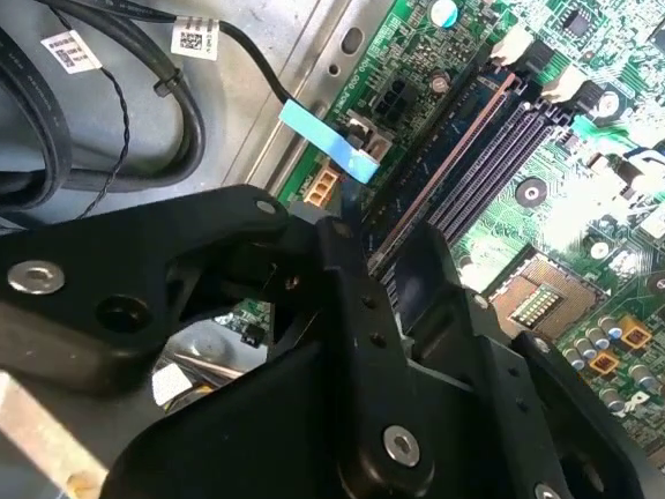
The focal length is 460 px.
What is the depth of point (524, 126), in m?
0.15
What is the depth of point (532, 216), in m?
0.18
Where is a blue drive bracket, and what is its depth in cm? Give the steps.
Location: (353, 162)
Endpoints: (283, 108), (372, 174)
Apparent span = sqrt((372 - 283)**2 + (174 - 108)**2) = 111 px
Actual span ~ 3.5 cm
Depth = focal length * actual span / apparent span = 460 * 3.5 / 111 = 14.5 cm
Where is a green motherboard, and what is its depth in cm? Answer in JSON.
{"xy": [582, 250], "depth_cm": 18.5}
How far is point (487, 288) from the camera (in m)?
0.19
